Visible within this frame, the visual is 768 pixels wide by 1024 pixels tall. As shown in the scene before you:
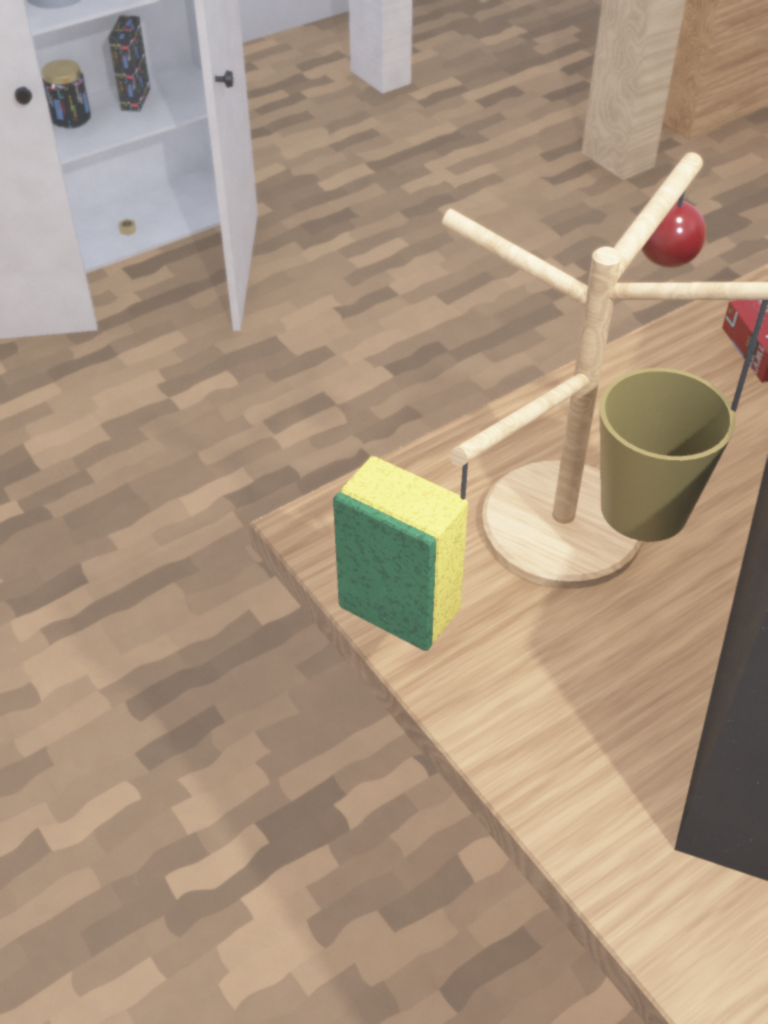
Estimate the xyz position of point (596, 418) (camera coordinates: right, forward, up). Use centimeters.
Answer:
(16.0, 90.6, 7.1)

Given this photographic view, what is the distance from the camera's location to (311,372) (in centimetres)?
222.1

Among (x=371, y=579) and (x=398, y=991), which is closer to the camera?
(x=371, y=579)

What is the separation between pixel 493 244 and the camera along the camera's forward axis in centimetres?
69.5

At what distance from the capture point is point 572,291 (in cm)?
68.5

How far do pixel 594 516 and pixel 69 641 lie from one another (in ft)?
3.885

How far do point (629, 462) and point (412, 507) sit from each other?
0.463 feet

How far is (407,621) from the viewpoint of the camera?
0.649 metres

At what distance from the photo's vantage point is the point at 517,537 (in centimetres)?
80.8

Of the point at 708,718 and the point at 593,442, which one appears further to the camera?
the point at 593,442

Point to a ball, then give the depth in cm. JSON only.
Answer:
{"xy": [676, 238], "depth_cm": 75.4}

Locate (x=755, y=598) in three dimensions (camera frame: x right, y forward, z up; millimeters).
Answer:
(184, 595, -43)

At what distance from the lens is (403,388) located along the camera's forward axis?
2.192 m

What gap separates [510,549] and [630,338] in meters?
0.262

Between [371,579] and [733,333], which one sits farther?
[733,333]

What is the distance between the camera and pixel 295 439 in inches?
82.79

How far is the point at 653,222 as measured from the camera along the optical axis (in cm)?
69.9

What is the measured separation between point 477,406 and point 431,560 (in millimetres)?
1580
